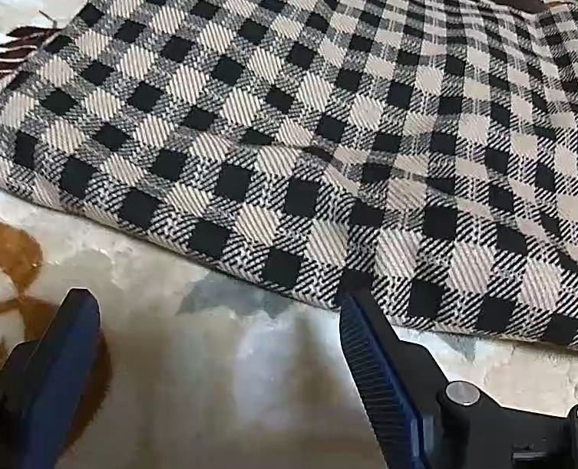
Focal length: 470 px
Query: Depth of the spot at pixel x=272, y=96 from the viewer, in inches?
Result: The camera's distance to the spot at pixel x=272, y=96 comes out to 8.0 inches.
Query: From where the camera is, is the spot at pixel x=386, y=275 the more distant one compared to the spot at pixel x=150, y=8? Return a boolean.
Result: false
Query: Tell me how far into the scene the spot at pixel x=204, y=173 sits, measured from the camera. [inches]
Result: From where the picture was taken, the spot at pixel x=204, y=173 is about 6.8 inches away.
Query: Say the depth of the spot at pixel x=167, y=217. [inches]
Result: The spot at pixel x=167, y=217 is at a depth of 6.2 inches.
